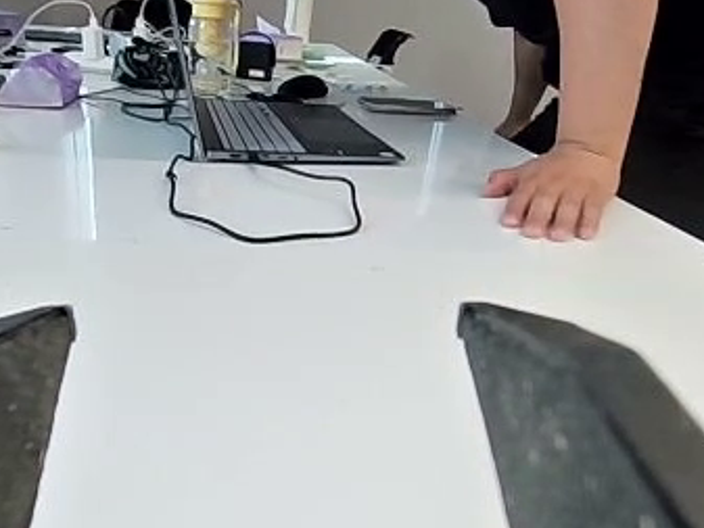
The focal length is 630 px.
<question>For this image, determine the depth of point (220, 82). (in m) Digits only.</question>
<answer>1.050</answer>
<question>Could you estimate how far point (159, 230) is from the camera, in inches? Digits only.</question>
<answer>19.6</answer>
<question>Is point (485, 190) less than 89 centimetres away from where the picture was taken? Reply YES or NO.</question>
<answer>YES</answer>
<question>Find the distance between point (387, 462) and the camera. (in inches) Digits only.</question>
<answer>11.0</answer>
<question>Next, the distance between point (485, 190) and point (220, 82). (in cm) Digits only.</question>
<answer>55.9</answer>
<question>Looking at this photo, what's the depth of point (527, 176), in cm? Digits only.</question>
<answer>63.0</answer>
